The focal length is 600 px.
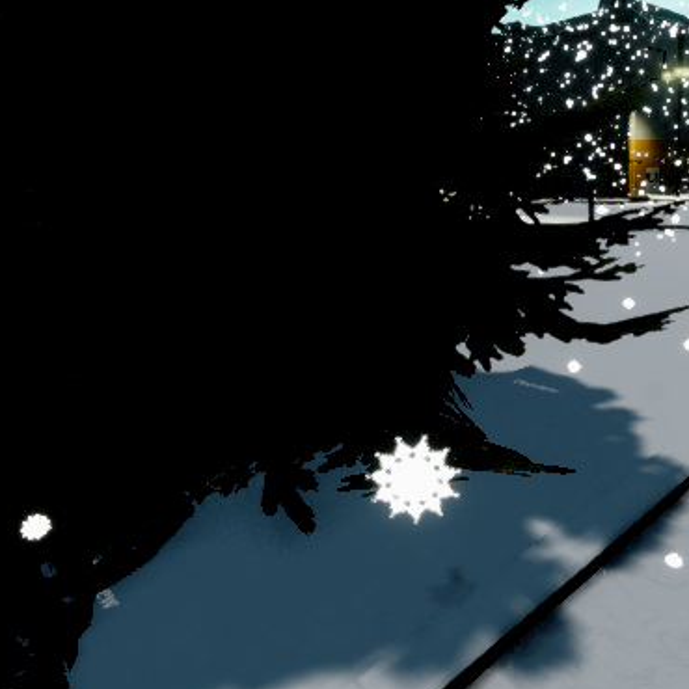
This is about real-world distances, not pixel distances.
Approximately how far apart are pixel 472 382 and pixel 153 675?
5492mm

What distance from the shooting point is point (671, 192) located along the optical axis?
53.8m

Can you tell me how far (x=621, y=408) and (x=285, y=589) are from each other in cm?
422

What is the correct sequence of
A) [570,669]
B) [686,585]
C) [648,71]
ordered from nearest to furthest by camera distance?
[570,669], [686,585], [648,71]

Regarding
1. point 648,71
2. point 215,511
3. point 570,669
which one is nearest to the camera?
point 570,669

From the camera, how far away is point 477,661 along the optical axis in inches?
134

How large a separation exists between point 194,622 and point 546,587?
7.24 feet

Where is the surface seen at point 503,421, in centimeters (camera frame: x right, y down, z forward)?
(175, 82, 638)

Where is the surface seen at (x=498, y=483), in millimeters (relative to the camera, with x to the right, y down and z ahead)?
(1347, 1176, 5138)

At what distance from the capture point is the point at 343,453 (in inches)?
193

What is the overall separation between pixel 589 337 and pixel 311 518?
2.58 m

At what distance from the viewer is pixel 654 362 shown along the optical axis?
776 cm

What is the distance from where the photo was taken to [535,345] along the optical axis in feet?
31.3

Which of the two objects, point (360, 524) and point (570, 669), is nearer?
point (570, 669)

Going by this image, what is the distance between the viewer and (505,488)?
16.5 feet

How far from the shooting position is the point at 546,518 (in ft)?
14.9

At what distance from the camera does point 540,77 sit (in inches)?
2072

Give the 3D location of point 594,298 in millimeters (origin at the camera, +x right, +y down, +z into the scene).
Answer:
(5511, -1014, 12526)

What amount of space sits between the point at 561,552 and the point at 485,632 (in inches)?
36.2

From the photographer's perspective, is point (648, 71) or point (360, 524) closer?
point (360, 524)

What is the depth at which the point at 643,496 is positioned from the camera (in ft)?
15.2

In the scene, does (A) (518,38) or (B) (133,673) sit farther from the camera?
(A) (518,38)

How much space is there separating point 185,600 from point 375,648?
1.35 m
